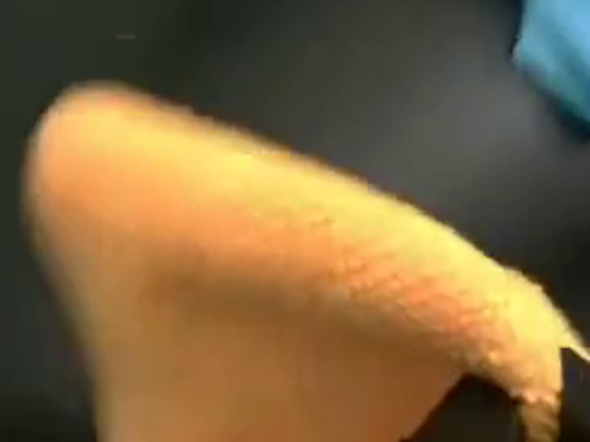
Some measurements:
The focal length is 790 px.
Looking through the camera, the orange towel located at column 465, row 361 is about 9 centimeters away.
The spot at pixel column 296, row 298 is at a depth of 10 centimeters.
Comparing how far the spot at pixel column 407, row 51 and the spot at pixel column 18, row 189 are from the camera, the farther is the spot at pixel column 407, row 51.
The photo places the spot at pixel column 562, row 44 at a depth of 31 centimeters.
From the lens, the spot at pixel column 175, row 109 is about 23 centimeters away.
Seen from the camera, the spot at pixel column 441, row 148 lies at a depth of 27 centimeters.
